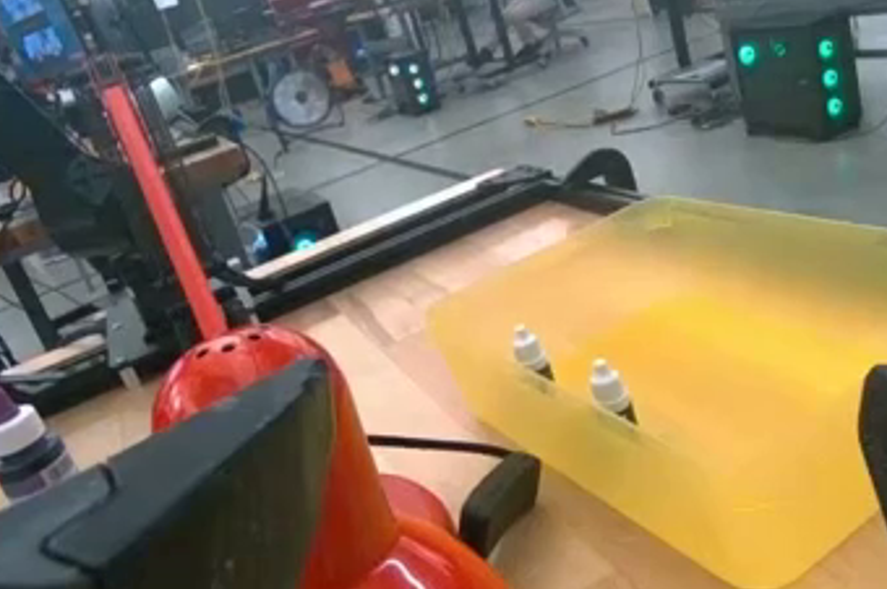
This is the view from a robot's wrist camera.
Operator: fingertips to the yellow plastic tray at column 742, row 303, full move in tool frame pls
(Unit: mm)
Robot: 121 to the right; 138 down; 380 forward
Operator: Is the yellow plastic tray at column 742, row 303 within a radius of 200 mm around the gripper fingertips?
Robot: nope
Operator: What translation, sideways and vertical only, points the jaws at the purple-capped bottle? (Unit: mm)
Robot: 264 to the left; 177 down
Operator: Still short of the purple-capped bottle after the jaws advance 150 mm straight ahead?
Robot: yep
